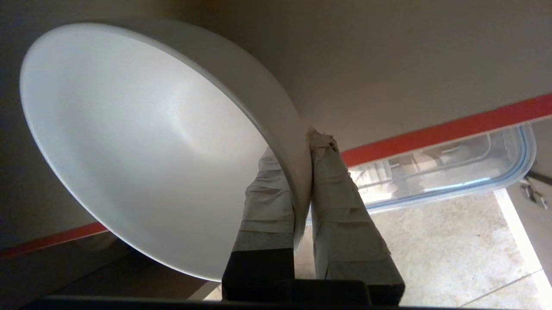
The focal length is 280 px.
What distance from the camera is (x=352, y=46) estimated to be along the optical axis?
145mm

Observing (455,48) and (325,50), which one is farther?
(325,50)

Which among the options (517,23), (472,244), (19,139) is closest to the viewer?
(517,23)

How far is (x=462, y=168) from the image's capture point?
0.970 feet

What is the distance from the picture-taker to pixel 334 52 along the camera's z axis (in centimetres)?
14.9

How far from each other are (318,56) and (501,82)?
8.6 centimetres

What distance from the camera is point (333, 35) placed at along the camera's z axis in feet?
0.485

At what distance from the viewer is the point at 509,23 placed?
11.9 cm

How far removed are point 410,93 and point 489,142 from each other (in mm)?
216

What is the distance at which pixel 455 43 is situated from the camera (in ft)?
0.418

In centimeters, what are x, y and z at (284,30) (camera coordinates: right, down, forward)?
(0.4, -7.1, 15.8)

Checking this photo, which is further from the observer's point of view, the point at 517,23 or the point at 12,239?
the point at 12,239

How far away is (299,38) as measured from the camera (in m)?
0.155

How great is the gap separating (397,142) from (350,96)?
3.4 centimetres

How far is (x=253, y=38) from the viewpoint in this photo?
16.5 cm

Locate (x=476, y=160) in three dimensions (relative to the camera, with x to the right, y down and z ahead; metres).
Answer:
(0.211, 0.005, 0.291)

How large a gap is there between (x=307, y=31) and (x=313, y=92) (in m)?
0.033
